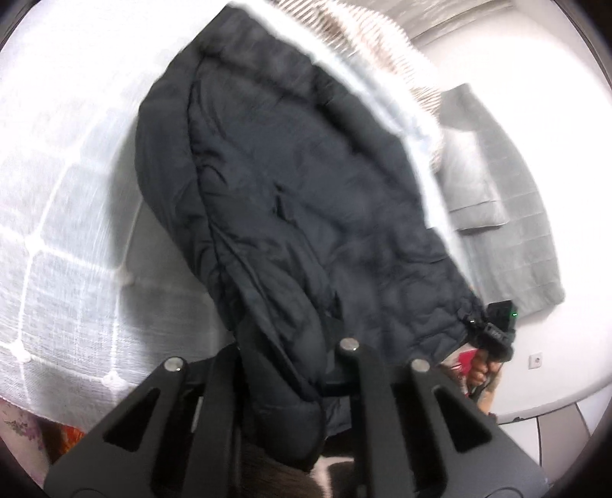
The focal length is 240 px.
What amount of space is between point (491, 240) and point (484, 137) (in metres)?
0.690

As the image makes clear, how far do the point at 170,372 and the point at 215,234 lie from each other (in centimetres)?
6.5

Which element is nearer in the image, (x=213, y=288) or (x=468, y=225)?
(x=213, y=288)

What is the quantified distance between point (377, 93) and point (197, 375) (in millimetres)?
989

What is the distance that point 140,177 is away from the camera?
12.1 cm

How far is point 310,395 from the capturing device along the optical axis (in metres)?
0.071

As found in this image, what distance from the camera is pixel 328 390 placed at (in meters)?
0.070

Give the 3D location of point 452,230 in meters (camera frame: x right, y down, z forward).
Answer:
(0.826, -0.076, 1.063)

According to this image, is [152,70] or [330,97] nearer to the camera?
[152,70]

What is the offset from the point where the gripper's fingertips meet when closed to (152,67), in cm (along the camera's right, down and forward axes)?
(-15.2, -22.2, 2.8)

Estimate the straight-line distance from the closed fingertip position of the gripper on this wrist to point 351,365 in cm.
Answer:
5.9

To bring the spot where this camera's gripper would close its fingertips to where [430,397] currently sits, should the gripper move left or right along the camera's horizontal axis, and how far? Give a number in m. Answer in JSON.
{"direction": "right", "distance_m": 0.040}

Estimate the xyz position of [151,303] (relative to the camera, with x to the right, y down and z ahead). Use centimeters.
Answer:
(-9.0, 3.6, 12.2)

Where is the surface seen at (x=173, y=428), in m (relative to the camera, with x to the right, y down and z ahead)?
(-0.035, 0.052, 0.045)

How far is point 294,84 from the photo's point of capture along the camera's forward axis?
0.840 feet

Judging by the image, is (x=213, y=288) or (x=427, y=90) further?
(x=427, y=90)

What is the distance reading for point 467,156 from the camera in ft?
3.349

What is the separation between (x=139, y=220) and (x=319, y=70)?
0.324 m

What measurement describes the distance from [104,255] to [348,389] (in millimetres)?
147

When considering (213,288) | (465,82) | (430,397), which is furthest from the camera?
(465,82)

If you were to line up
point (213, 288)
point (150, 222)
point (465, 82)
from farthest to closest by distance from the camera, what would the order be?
point (465, 82)
point (150, 222)
point (213, 288)

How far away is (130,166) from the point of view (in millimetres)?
133

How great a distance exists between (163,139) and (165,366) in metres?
0.126

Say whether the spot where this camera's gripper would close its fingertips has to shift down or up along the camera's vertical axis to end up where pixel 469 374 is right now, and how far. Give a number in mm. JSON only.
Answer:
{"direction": "down", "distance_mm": 216}

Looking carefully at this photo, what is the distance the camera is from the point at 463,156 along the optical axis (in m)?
1.021

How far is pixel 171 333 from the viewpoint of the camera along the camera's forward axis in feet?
0.411

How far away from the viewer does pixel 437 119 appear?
1.173 m
